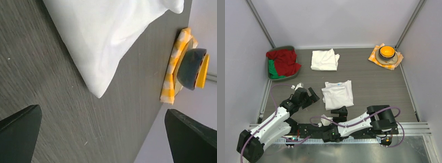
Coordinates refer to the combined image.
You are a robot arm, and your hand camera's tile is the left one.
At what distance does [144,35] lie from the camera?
0.40m

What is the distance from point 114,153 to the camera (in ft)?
1.46

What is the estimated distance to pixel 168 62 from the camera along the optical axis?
0.65 metres

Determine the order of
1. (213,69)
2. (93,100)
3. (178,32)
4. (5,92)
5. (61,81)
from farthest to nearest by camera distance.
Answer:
(213,69) → (178,32) → (93,100) → (61,81) → (5,92)

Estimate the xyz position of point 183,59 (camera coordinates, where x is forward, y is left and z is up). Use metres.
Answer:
(0.674, -0.229, 0.067)

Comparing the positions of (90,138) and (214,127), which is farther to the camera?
(214,127)

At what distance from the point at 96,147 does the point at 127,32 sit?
199mm

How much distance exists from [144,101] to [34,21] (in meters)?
0.41

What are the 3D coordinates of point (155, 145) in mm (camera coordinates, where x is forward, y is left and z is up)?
(708, -153, -209)

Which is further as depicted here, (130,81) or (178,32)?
(178,32)

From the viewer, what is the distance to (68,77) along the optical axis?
0.756 ft

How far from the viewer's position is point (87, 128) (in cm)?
30.4

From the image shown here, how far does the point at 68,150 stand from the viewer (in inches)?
10.83

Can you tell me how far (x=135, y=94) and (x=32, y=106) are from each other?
1.111 ft

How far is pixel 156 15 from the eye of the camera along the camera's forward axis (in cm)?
27.4

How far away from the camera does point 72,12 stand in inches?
6.41

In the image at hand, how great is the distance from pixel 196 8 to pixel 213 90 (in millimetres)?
329
